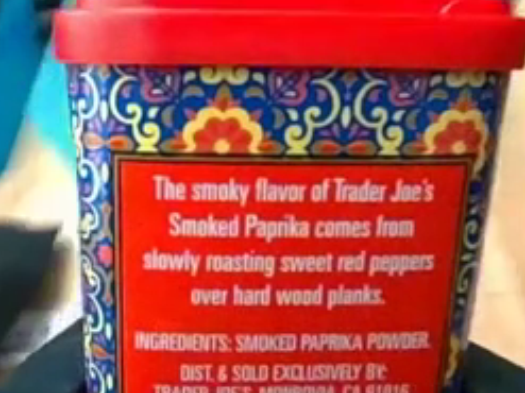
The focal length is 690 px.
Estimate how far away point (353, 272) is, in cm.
6.7
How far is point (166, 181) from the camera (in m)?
0.064
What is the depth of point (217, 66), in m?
0.061
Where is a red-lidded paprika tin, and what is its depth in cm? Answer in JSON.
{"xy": [290, 100], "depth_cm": 6.2}
